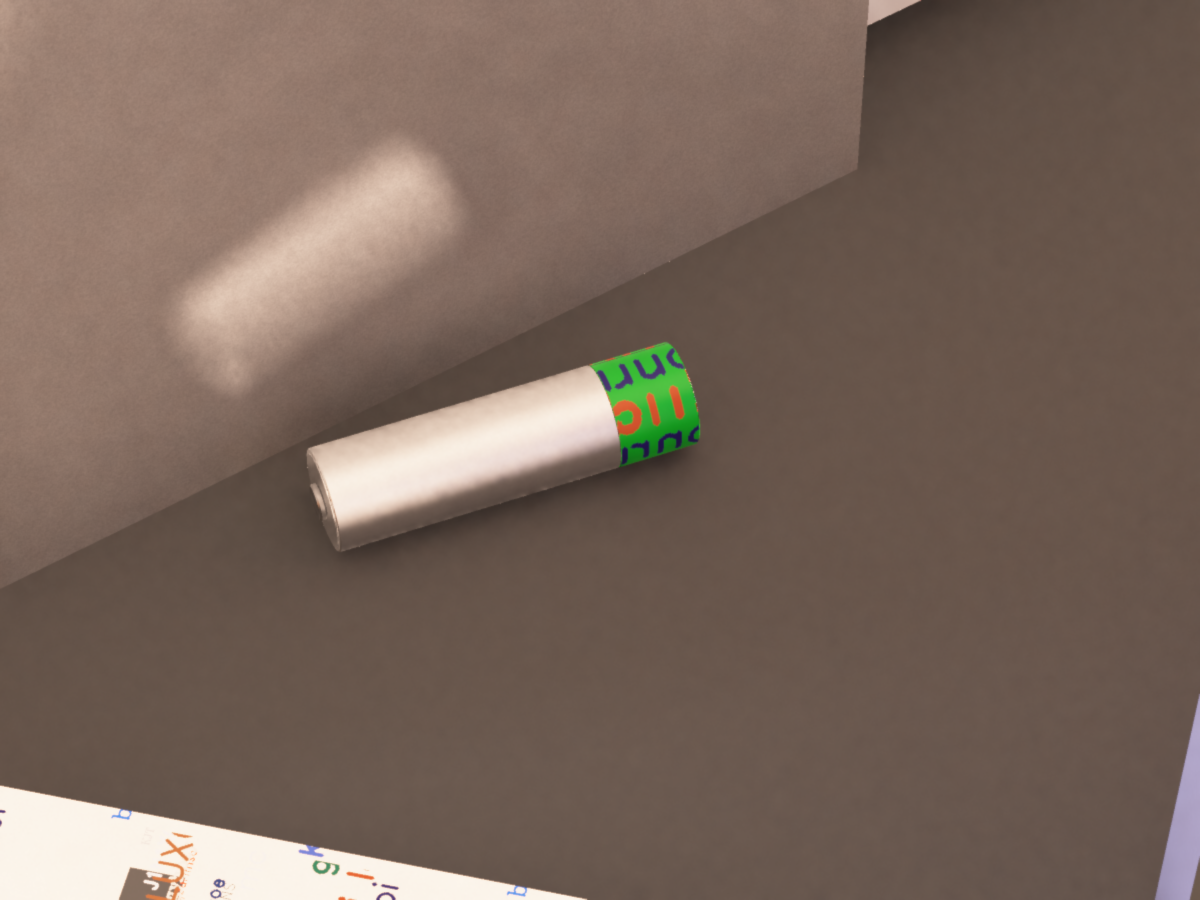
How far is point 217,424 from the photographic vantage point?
0.613 m

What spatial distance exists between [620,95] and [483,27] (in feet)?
0.131

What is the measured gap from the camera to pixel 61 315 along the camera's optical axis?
0.571m

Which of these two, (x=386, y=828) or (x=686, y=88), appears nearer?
(x=386, y=828)

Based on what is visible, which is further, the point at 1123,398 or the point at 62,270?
the point at 1123,398

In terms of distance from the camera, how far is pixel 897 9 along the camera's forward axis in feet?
2.215

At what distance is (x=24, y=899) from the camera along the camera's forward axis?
55.6cm

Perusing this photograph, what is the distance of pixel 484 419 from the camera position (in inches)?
23.98

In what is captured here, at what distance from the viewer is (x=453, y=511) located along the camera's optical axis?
61.0cm

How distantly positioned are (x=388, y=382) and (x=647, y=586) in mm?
61

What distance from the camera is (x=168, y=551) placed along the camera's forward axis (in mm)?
616

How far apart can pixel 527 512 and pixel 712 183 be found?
0.071 m

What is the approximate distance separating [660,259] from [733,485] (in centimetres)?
5.1

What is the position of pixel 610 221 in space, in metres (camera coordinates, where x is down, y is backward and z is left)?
(-0.040, -0.636, -0.002)

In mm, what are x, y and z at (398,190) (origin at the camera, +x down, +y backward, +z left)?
(-43, -596, 33)

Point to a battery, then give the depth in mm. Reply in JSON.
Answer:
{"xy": [502, 446], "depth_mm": 608}

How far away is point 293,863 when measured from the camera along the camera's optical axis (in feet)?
1.836

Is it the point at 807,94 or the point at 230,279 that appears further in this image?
the point at 807,94
